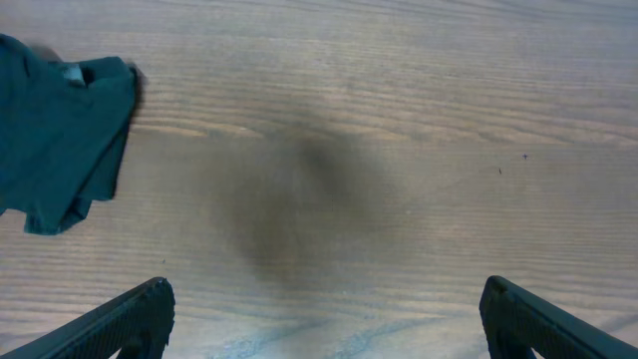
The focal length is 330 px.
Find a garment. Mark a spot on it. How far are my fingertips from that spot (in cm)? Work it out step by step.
Where the fingertips would meet: at (318, 294), depth ≈ 9.5 cm
Garment: at (65, 109), depth ≈ 31.6 cm
Forward = object depth − fingertip depth = 31.6 − 9.5 = 22.1 cm
Right of the fingertips ≈ -25.2 cm
Down from the fingertips ≈ -10.4 cm
Distance = √(forward² + right² + down²) = √(22.1² + (-25.2)² + (-10.4)²) = 35.1 cm
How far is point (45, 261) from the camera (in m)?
0.286
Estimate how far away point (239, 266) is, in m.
0.295
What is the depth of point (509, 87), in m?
0.394
